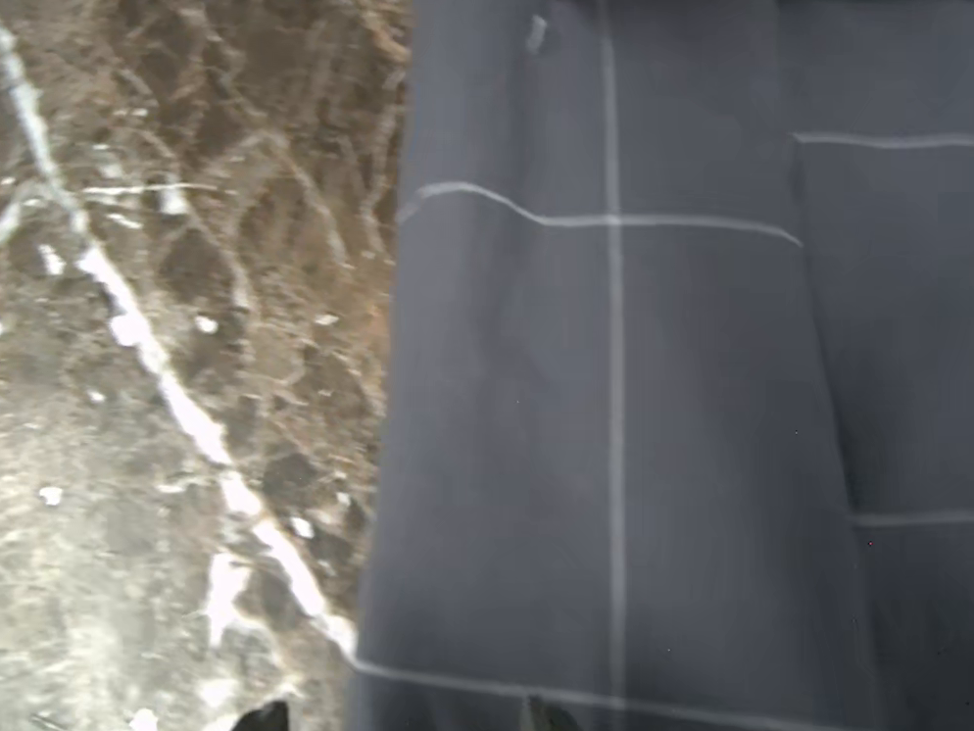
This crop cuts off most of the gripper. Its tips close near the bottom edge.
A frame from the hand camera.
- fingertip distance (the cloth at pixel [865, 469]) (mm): 130
